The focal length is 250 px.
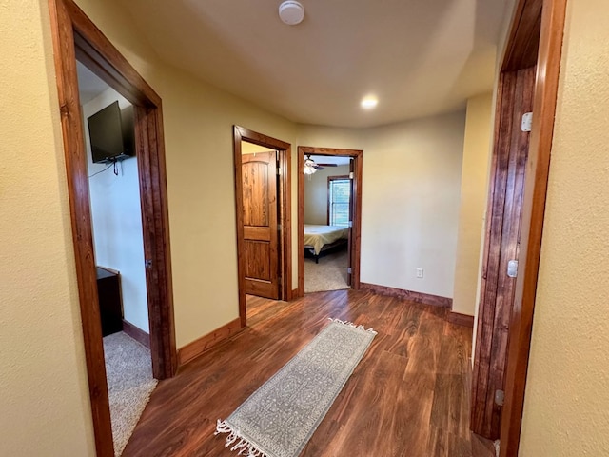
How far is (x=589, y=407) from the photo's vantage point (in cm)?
42

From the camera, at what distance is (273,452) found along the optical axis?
1.36 m

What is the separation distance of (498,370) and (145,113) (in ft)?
8.89

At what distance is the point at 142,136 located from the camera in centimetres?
177

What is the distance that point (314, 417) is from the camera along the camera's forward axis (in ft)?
5.19

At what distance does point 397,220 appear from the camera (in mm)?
3439

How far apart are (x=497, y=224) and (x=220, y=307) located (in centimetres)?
226

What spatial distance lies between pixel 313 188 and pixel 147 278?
6579 mm

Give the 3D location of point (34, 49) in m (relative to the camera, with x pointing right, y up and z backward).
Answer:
(-0.76, 0.50, -0.71)

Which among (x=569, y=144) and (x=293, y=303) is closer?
(x=569, y=144)

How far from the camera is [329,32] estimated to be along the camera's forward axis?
154 cm

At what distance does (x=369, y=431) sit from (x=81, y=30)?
7.74 ft

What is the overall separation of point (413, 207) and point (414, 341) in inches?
65.0

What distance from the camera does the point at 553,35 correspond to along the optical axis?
1.92 feet

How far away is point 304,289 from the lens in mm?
3836

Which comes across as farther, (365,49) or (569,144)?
(365,49)

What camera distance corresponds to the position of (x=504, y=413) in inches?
29.3

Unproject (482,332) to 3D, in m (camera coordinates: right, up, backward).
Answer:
(1.01, -0.59, -1.43)

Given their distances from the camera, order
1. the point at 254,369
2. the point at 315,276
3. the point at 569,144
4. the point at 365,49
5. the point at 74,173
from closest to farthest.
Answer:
1. the point at 569,144
2. the point at 74,173
3. the point at 365,49
4. the point at 254,369
5. the point at 315,276

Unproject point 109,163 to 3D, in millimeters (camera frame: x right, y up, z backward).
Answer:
(-1768, 592, -2307)

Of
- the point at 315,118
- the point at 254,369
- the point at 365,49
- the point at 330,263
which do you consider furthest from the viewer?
the point at 330,263

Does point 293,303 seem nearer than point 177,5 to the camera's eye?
No

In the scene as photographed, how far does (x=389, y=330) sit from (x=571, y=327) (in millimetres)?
2360
